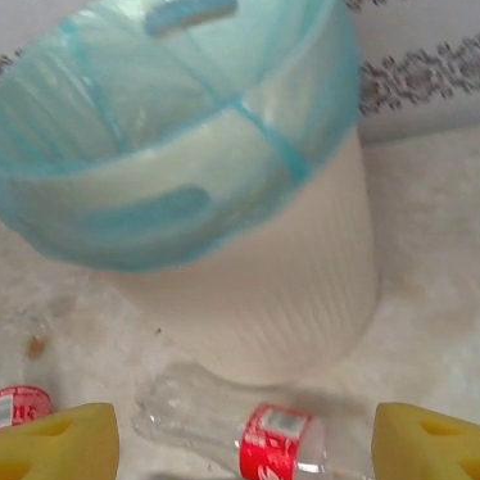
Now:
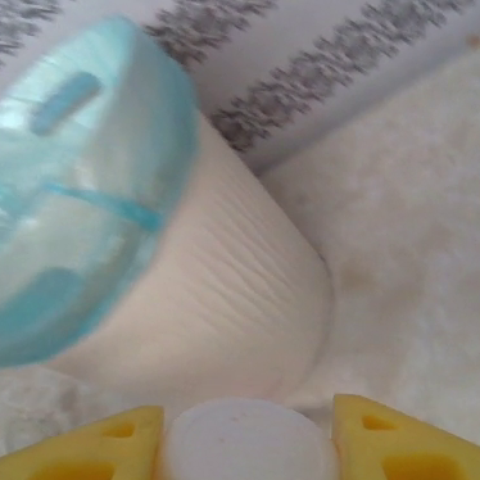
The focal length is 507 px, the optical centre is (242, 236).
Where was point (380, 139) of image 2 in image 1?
[462, 162]
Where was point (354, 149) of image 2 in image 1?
[432, 163]
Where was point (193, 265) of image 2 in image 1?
[308, 228]
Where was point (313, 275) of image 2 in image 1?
[374, 272]
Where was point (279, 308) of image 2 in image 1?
[344, 294]
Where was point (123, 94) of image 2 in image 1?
[325, 33]
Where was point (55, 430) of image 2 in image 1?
[41, 332]
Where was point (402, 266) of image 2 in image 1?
[457, 292]
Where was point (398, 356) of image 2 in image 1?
[433, 376]
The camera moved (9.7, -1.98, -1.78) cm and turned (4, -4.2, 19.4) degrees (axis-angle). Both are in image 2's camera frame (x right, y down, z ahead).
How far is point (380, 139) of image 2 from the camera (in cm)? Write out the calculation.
In image 1: (462, 162)
Lens distortion: small
With the camera's turn undone = (462, 162) rotated by (-4, 4.2, -19.4) degrees = (471, 119)
Parallax in x = 471 - 380 = 91 px
Pixels from centre = 471 - 242 = 229 px
Depth = (focal length · move right - pixels from centre · move ahead) / parallax = (507 · 9.7 - 229 · (-1.78)) / 91 = (4917.9 - (-407.62)) / 91 = 5325.52 / 91 = 58.5 cm
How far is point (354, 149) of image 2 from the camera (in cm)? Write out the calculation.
In image 1: (432, 163)
Lens distortion: small
With the camera's turn undone = (432, 163) rotated by (-4, 4.2, -19.4) degrees = (442, 131)
Parallax in x = 442 - 354 = 88 px
Pixels from centre = 442 - 242 = 200 px
Depth = (focal length · move right - pixels from centre · move ahead) / parallax = (507 · 9.7 - 200 · (-1.78)) / 88 = (4917.9 - (-356)) / 88 = 5273.9 / 88 = 59.9 cm
